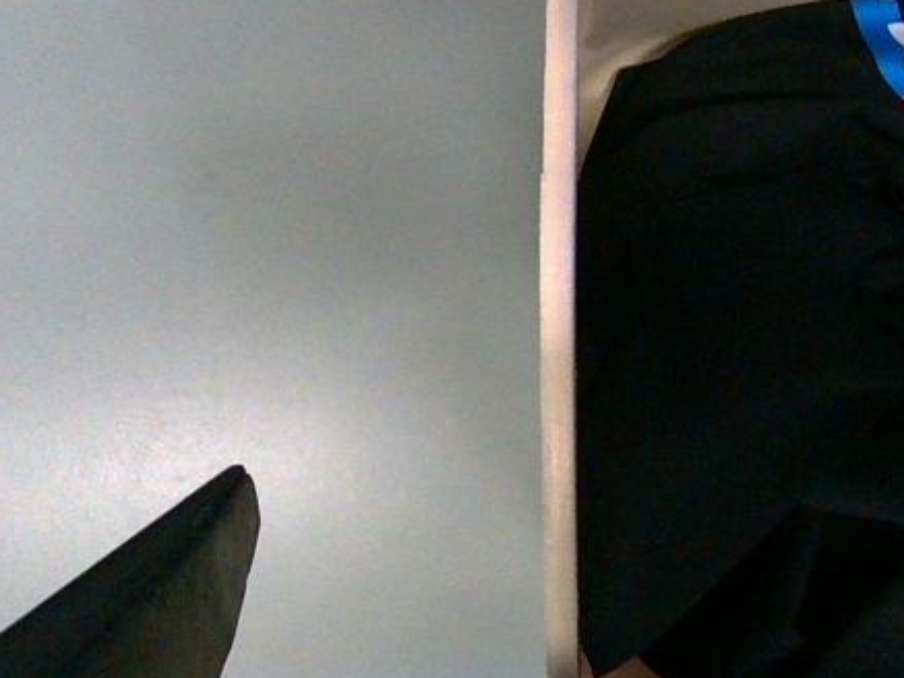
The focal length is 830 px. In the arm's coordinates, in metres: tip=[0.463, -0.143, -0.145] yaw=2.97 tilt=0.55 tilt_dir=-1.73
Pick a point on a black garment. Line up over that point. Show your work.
Black garment: pixel (853, 302)
Where the gripper would land: (533, 415)
Error right in the picture ~ 0.100 m
Error up in the picture ~ 0.042 m
Picture right, in the arm's axes = (cos(yaw), sin(yaw)) = (cos(2.97), sin(2.97)) = (-0.985, 0.171)
Picture up, in the arm's axes = (-sin(yaw), cos(yaw)) = (-0.171, -0.985)
Move = error right * picture right + error up * picture up = 0.100 * (-0.985, 0.171) + 0.042 * (-0.171, -0.985) = (-0.106, -0.024) m
Goal = tip + move = (0.463, -0.143) + (-0.106, -0.024) = (0.357, -0.167) m
Length of the move = sqrt((-0.106)**2 + (-0.024)**2) = 0.109 m
Lined up already (within 0.02 m)? 0.109 >= 0.02, so no
